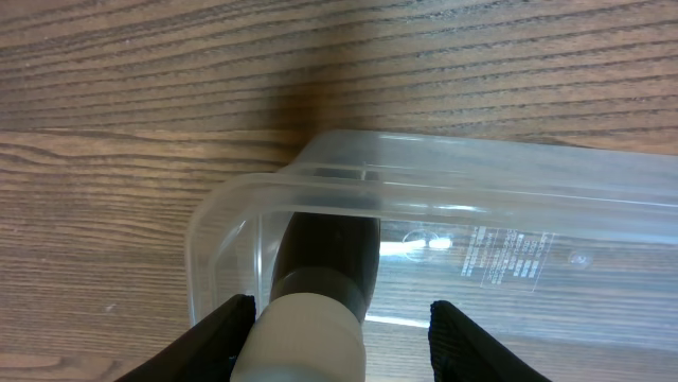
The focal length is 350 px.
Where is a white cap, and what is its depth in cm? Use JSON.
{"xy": [304, 346], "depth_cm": 7.0}
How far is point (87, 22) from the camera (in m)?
0.15
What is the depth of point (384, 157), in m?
0.17
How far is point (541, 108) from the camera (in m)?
0.15
